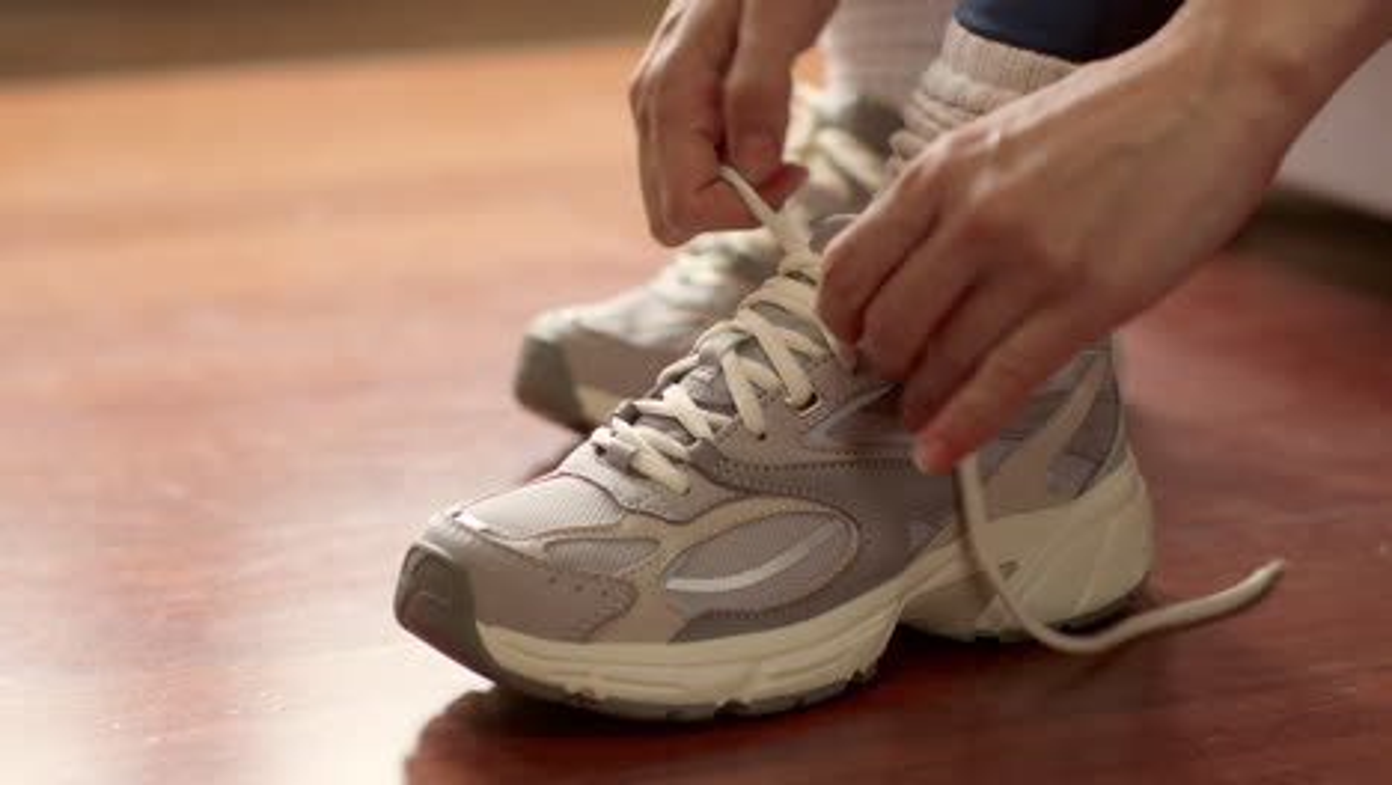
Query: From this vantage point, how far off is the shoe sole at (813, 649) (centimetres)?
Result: 106 centimetres
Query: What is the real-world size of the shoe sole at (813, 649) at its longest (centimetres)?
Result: 26 centimetres
